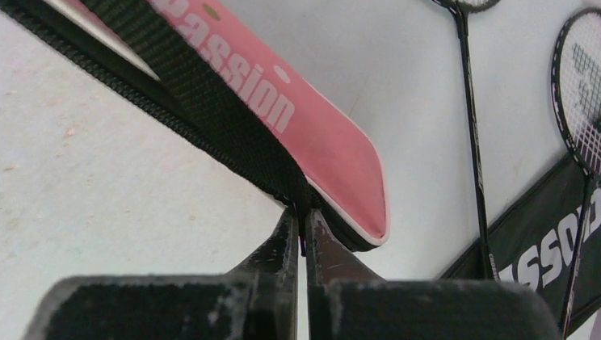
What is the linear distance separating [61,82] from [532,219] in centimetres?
42.5

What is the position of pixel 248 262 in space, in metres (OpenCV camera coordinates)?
(-0.013, 0.024, 0.088)

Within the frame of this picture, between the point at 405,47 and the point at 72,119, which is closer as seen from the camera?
the point at 72,119

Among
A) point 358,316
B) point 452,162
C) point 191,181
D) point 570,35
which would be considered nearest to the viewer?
point 358,316

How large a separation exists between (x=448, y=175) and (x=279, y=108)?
0.701 feet

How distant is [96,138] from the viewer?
0.581 feet

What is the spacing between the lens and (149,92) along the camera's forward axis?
11.5 centimetres

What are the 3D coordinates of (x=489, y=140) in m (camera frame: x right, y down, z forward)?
(0.186, -0.028, 0.337)

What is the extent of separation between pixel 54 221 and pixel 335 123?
5.66 inches

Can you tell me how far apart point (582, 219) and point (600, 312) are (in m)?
0.164

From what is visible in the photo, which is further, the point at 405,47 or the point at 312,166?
the point at 405,47

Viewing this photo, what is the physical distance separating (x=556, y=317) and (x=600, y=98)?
27.8cm

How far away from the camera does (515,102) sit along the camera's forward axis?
362 mm

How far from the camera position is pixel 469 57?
32.0cm

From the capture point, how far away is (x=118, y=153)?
0.182m

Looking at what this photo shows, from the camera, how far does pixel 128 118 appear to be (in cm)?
18.5

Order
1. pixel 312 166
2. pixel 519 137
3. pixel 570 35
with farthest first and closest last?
pixel 570 35 → pixel 519 137 → pixel 312 166

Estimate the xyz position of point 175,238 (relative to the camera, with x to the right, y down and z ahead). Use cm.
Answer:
(-7.0, 3.8, 19.4)

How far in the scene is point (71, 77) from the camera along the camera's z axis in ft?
0.568

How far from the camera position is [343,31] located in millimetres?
255

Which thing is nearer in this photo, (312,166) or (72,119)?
(312,166)

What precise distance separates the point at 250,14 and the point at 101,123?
11.1 cm

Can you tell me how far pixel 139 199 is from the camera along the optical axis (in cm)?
18.6
